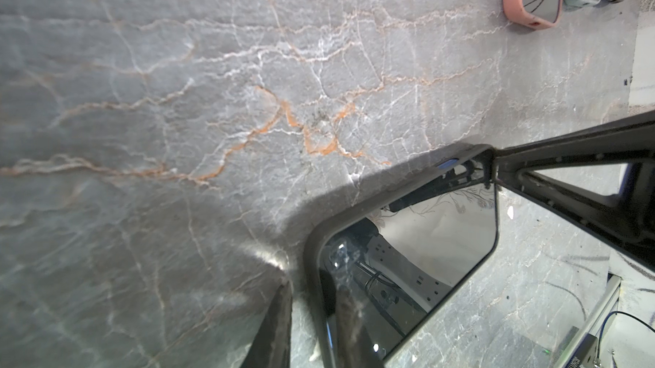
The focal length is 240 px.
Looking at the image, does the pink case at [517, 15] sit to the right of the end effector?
Yes
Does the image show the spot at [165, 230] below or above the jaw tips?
In the image, the spot at [165, 230] is above the jaw tips.
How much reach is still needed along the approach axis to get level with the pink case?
The pink case is 12.7 cm ahead.
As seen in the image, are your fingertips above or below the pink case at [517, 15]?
The fingertips appear below the pink case at [517, 15] in the image.
